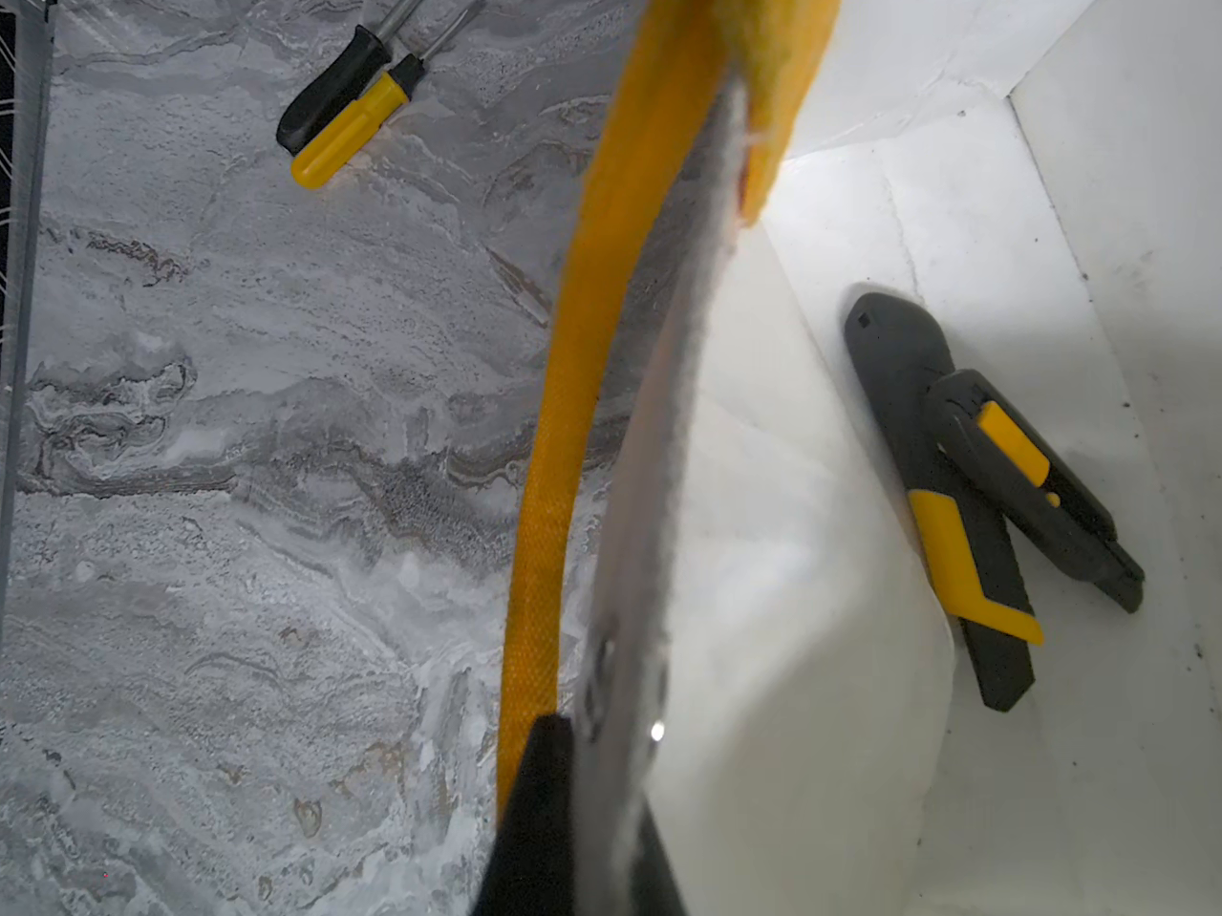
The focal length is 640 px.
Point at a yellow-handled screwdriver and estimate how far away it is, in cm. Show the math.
Position in the image: (364, 116)
Edges: (297, 182), (482, 1)
Apparent size = sqrt((482 - 297)**2 + (182 - 1)**2) = 259 px
True size ~ 14.1 cm
Distance from the camera = focal length * true size / apparent size = 640 * 14.1 / 259 = 34.8 cm
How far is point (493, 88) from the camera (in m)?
0.351
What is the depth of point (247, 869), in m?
0.293
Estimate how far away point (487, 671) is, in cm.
29.2
